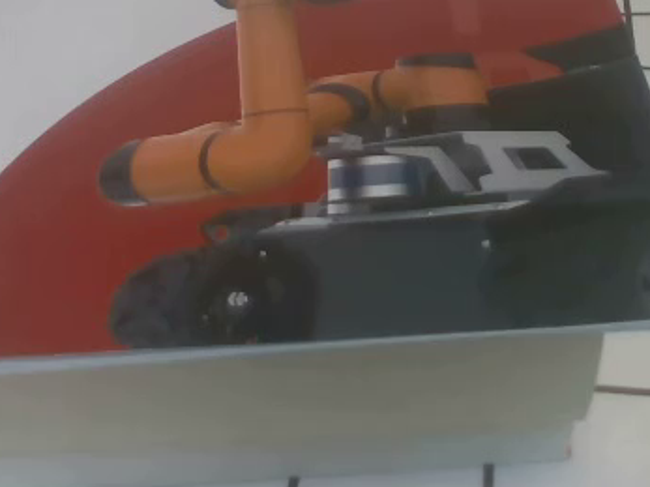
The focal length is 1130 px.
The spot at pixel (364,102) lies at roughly twenty-nine centimetres from the camera.
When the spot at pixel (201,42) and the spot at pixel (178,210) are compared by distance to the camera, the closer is the spot at pixel (178,210).
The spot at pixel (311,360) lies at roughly twenty-four centimetres from the camera.
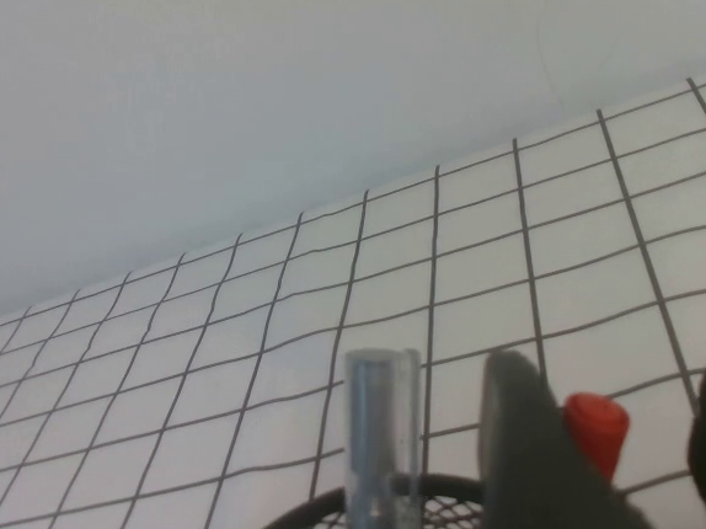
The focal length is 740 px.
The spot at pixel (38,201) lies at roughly fifty-three centimetres from the camera.
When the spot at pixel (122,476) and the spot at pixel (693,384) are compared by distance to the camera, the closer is the spot at pixel (693,384).
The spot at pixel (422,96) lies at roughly forty-five centimetres from the camera.
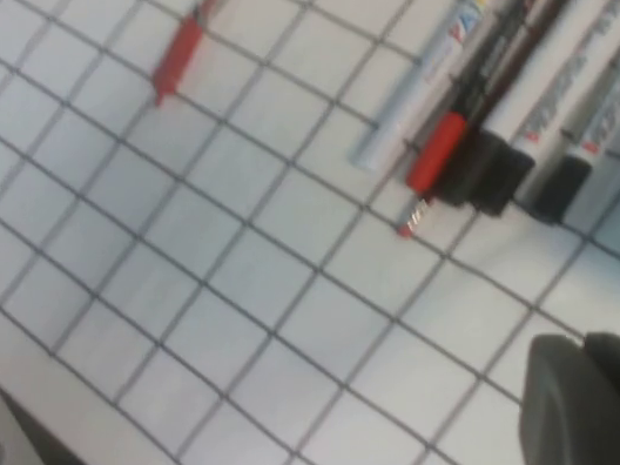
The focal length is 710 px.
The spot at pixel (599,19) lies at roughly thirty-five centimetres from the camera.
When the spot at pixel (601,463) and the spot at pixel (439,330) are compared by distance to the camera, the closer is the spot at pixel (601,463).
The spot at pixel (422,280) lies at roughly thirty-four centimetres from the camera.
